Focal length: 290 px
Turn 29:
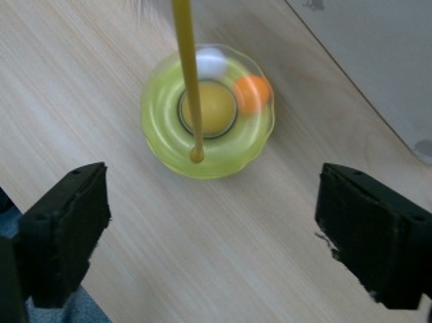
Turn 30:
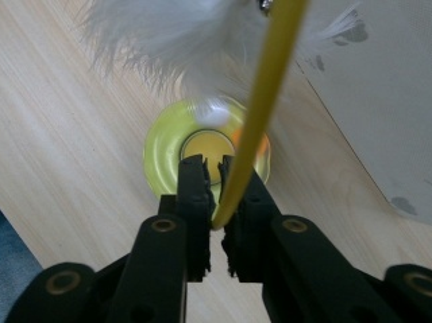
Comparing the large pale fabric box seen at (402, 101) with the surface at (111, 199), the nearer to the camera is the large pale fabric box seen at (402, 101).
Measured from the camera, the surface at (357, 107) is 212 millimeters away.
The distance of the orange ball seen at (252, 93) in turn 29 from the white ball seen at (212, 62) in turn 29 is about 30 millimeters.
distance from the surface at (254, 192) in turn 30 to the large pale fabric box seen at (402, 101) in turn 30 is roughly 134 millimeters
